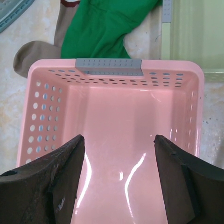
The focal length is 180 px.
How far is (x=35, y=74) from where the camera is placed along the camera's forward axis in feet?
0.795

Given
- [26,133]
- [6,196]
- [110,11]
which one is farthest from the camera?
[110,11]

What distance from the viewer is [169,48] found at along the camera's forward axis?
222 millimetres

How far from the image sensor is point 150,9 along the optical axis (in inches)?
11.74

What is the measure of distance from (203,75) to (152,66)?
5.2 cm

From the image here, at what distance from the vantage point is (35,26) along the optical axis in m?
0.391

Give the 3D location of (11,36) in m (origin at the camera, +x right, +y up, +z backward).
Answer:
(-0.216, 0.163, -0.408)

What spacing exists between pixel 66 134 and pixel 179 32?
0.255 meters

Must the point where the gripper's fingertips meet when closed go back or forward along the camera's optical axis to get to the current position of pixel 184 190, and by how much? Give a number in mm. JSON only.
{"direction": "back", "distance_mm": 70}

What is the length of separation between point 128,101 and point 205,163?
0.205 metres

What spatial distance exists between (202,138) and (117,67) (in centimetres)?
18.0

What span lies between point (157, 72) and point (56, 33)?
10.10 inches

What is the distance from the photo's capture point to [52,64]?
0.230 meters

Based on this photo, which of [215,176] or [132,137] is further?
[132,137]

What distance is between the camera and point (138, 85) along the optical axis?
0.259 m

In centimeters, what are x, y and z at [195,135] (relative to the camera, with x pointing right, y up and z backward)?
(8.3, -2.3, -17.5)

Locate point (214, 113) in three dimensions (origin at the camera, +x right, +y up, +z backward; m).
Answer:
(0.161, -0.003, -0.275)

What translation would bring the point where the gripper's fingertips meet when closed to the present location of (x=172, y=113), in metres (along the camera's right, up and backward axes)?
(0.082, 0.019, -0.114)

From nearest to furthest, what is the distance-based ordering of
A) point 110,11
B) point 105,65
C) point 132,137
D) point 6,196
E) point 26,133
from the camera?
point 6,196, point 105,65, point 26,133, point 132,137, point 110,11

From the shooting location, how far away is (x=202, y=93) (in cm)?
17.4

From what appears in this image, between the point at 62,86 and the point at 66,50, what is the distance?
8.2 cm

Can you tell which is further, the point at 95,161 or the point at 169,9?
the point at 95,161

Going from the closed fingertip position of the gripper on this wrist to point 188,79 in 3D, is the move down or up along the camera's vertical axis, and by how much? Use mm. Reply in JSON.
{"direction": "up", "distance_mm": 59}

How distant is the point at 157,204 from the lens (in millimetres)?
261

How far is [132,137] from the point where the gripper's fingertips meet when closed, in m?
0.133

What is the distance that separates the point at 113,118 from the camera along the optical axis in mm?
289

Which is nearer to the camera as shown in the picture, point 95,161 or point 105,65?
point 105,65
